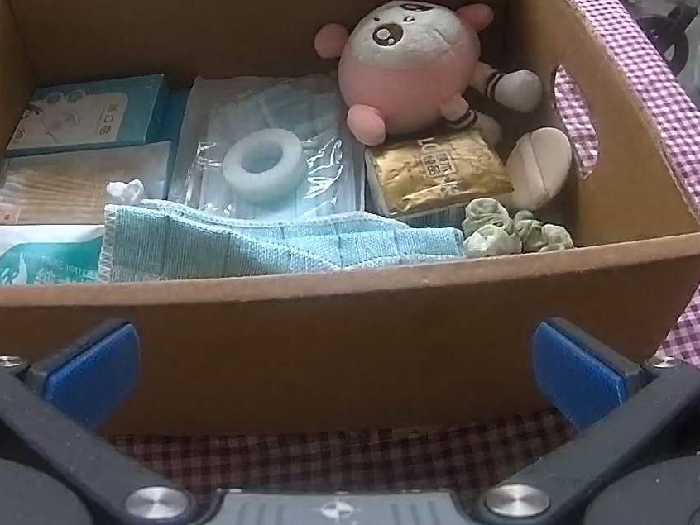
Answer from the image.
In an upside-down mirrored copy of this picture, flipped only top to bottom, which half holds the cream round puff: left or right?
right
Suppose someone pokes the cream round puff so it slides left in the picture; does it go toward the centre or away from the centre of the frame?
toward the centre
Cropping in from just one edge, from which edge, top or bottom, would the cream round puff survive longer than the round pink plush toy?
top
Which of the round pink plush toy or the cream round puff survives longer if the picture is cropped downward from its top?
the cream round puff
